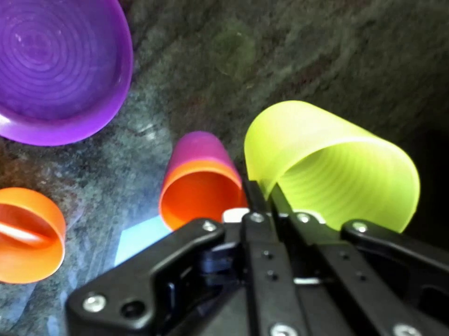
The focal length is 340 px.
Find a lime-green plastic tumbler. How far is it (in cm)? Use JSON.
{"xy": [344, 174], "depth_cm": 21.3}
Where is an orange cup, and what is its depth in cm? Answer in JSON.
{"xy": [9, 262], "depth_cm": 42.2}
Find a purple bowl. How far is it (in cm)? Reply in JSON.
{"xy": [28, 59], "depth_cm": 32.5}
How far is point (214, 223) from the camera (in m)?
0.123
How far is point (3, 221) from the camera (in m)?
0.418
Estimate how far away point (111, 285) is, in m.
0.091
